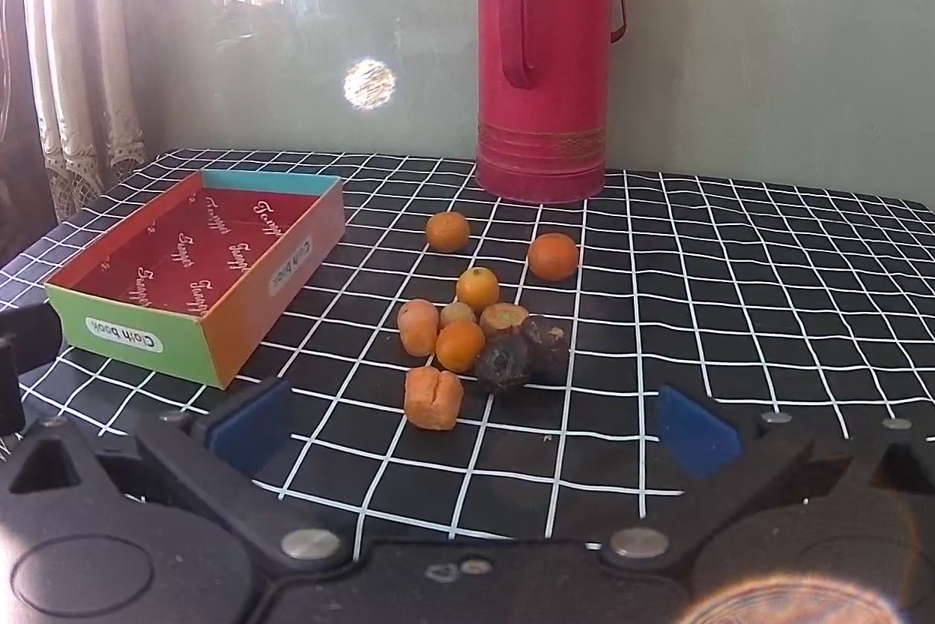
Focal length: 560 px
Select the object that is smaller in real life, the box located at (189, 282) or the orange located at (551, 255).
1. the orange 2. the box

1

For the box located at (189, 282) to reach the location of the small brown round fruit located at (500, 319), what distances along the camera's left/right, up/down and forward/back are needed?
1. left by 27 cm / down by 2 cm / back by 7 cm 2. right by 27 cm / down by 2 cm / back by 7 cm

2

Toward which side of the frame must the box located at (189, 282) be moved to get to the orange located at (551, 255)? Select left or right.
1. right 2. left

1

